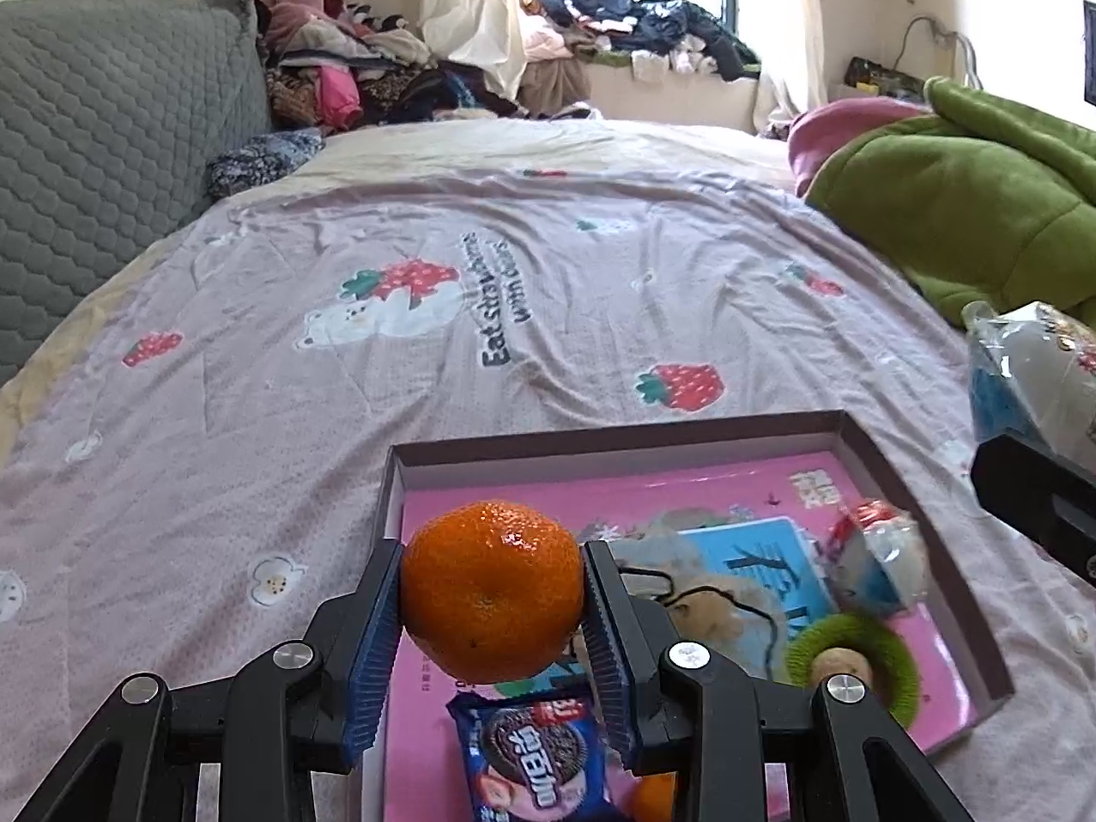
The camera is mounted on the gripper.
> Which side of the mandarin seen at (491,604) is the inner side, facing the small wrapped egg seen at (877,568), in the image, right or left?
right
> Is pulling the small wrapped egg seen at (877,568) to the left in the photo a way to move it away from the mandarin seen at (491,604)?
no
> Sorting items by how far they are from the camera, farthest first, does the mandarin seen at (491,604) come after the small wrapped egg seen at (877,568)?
yes
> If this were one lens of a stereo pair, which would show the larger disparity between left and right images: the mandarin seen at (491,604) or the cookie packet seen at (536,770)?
the mandarin
